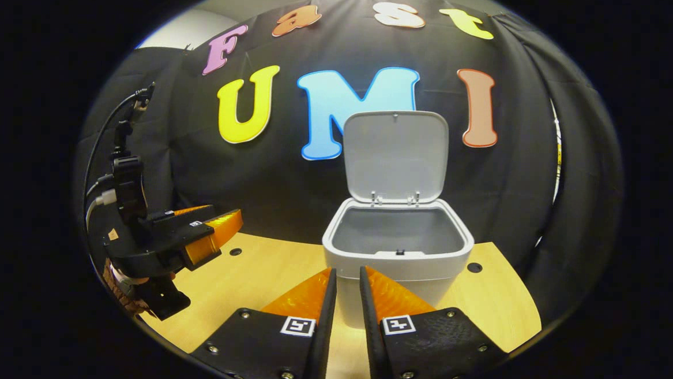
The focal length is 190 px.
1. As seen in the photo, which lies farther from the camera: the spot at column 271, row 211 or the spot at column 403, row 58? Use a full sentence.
Out of the spot at column 271, row 211 and the spot at column 403, row 58, the one further from the camera is the spot at column 271, row 211.
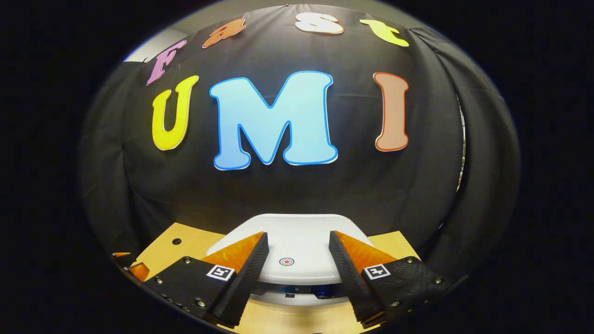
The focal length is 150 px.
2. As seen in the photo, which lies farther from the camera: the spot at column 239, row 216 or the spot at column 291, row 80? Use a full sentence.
Out of the spot at column 239, row 216 and the spot at column 291, row 80, the one further from the camera is the spot at column 239, row 216.
